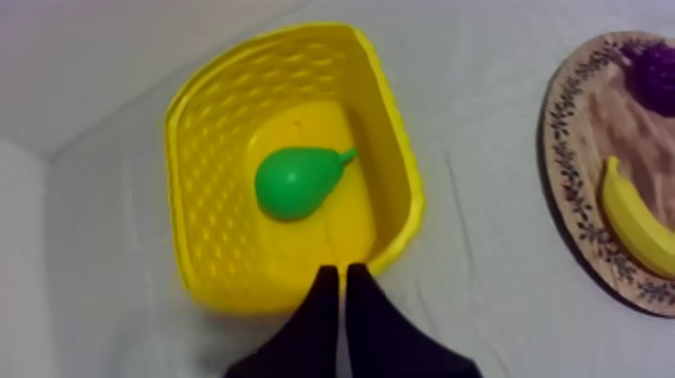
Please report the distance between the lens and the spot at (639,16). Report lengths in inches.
~14.2 inches

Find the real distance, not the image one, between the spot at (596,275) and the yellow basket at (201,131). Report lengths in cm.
~40.8 centimetres

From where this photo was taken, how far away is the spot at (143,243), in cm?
~43.0 centimetres

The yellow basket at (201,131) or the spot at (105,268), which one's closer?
The yellow basket at (201,131)

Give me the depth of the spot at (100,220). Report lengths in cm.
~46.1 centimetres

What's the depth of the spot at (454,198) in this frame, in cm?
~36.0 centimetres

